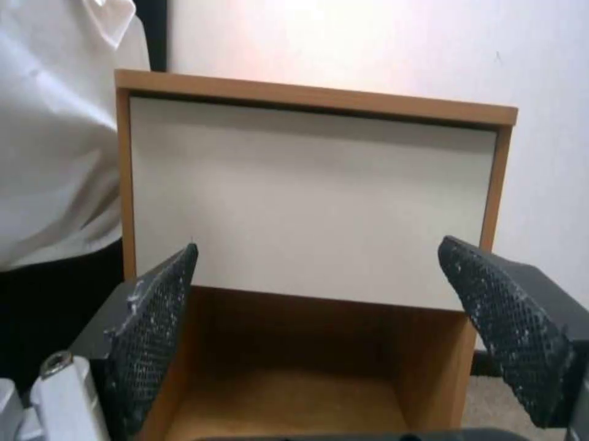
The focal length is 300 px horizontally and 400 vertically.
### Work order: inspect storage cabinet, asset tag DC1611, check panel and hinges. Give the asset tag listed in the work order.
DC1611

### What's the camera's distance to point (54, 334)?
Approx. 36.7 cm.

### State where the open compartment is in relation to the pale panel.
The open compartment is directly under the pale panel.

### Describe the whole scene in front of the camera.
A wooden cabinet with a pale panel across its upper part and an open compartment below stands in front of a light wall. Shiny white fabric hangs at the left over a dark area. Two dark, textured gripper fingers reach in from the left and right edges.

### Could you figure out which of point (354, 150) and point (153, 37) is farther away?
Point (153, 37).

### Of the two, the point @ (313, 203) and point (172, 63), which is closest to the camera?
The point @ (313, 203).

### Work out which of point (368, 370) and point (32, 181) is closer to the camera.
Point (32, 181).

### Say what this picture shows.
It shows a gripper's two dark fingers in front of a piece of wooden furniture, with white fabric hanging at the left.

